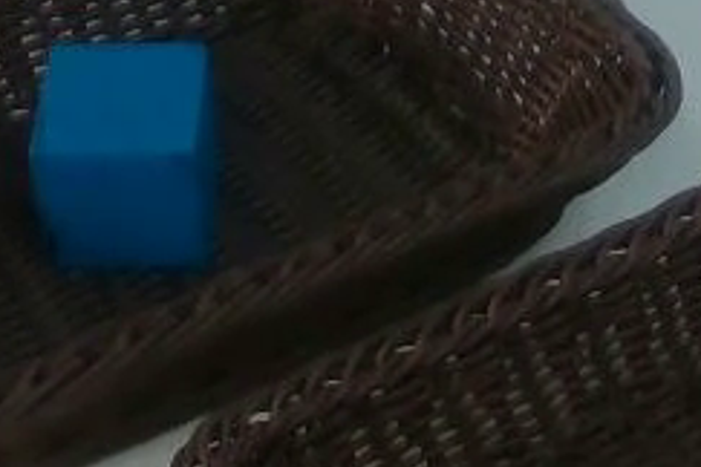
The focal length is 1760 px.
Prompt: How wide is the blue cube at (125, 145) where the fingers would close on it in centimetres?
Response: 5.4

Prompt: Range to the blue cube at (125, 145) in centimetres?
Response: 51.5

